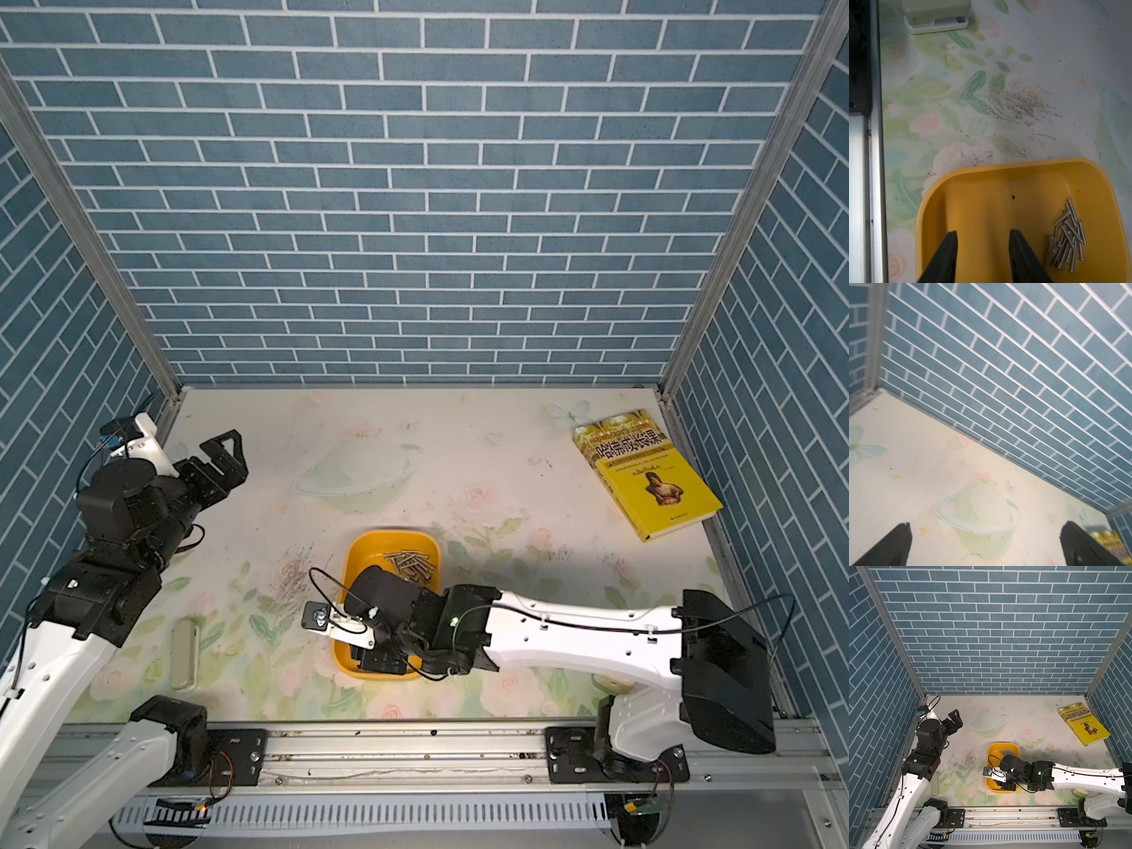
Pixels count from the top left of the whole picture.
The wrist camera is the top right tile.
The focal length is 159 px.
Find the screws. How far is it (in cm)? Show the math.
Location: (1066, 239)
Opposite edges: (1054, 232), (1085, 238)
Apparent span = sqrt((1085 - 1054)**2 + (238 - 232)**2) = 32 px
Actual span ~ 5.1 cm
Distance from the camera = focal length * actual span / apparent span = 159 * 5.1 / 32 = 25.3 cm
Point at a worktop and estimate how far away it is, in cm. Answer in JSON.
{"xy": [1069, 60], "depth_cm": 33.9}
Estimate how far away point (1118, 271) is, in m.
0.206
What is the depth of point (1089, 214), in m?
0.246
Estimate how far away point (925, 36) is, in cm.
26.4
